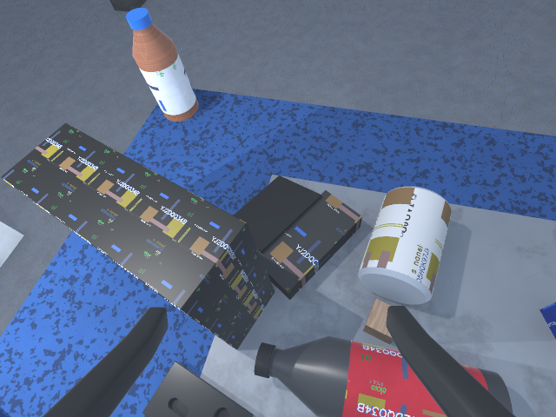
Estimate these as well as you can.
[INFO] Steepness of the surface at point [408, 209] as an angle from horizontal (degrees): 14
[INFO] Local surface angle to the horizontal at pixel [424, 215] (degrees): 11
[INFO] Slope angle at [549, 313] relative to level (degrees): 90
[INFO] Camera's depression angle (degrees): 58
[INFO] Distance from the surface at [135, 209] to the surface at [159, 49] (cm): 30
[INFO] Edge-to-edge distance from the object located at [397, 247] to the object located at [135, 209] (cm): 9
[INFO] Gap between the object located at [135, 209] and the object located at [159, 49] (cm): 17
